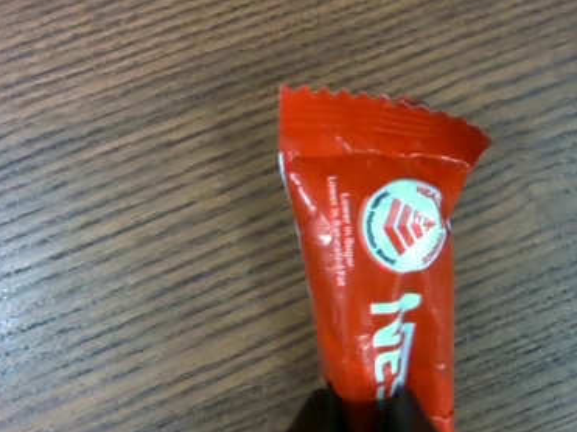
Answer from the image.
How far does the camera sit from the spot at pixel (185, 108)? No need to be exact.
Roughly 10 cm.

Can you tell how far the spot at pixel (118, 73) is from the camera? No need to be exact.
10 cm, roughly.

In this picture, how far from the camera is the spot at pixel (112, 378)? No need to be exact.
Approximately 10 cm.

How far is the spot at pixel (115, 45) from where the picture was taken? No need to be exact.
About 10 cm from the camera.

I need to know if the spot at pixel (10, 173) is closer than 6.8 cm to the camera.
no

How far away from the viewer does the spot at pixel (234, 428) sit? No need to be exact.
About 10 cm from the camera.

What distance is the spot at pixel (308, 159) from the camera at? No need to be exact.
The spot at pixel (308, 159) sits about 8 cm away.

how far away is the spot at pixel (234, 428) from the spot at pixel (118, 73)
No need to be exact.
Just about 7 cm.

